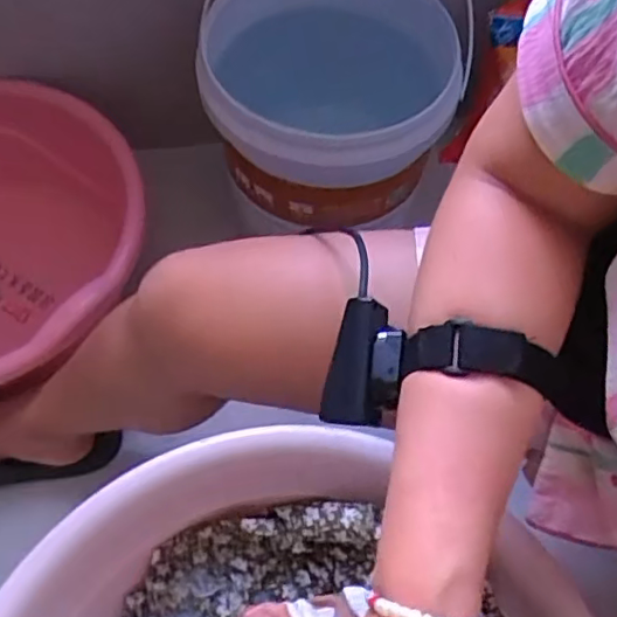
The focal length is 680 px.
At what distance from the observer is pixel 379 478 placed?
19.33 inches

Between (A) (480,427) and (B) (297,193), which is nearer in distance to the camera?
(A) (480,427)

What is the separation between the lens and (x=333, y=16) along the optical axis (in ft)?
2.882

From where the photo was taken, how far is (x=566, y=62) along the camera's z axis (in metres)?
0.285

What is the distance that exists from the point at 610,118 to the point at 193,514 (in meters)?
0.379

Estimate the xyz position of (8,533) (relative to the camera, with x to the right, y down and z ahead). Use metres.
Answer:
(-0.374, 0.280, 0.898)

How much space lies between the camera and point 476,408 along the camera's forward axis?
319 mm

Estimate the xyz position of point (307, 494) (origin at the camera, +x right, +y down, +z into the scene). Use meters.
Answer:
(0.000, 0.136, 0.510)

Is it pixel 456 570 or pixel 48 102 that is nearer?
pixel 456 570

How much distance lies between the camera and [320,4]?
85.8cm

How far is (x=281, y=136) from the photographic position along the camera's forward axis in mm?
723

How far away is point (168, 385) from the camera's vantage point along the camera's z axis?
586 millimetres

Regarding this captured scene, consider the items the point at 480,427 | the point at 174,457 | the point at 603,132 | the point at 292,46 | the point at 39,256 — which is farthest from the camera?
the point at 39,256

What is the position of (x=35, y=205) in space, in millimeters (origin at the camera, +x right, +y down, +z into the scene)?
(-439, -168, 1118)

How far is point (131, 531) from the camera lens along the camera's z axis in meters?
0.479

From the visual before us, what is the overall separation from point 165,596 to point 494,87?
0.841m

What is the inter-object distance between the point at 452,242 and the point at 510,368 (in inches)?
2.88

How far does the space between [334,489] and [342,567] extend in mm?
57

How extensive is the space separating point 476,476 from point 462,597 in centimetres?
5.0

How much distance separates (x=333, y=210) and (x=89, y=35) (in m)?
0.503

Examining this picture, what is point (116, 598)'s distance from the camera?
508mm

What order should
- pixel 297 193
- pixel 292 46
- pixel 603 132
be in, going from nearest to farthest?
pixel 603 132, pixel 297 193, pixel 292 46

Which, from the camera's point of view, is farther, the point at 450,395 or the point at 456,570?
the point at 450,395
